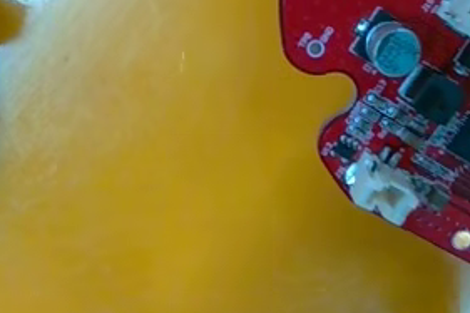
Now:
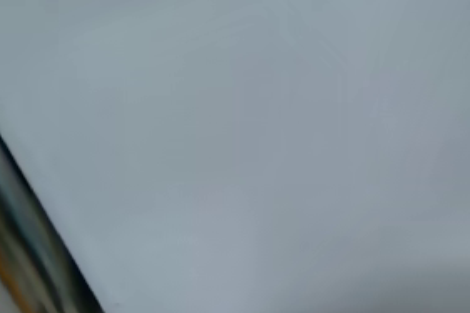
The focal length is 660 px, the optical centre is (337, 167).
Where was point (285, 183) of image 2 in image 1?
out of view
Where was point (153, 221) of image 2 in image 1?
out of view
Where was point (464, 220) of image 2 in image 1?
out of view
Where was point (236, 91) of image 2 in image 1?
out of view
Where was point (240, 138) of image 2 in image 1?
out of view
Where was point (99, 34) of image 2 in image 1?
out of view
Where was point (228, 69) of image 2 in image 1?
out of view
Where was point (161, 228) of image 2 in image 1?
out of view
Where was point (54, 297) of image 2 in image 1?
out of view
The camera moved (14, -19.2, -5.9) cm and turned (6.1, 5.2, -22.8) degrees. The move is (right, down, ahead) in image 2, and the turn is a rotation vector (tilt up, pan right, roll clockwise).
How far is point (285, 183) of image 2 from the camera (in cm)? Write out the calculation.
Same point in image 1: out of view, so can't triangulate
Depth ≈ 11.3 cm
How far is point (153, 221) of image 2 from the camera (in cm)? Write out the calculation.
Same point in image 1: out of view, so can't triangulate
Depth ≈ 11.4 cm
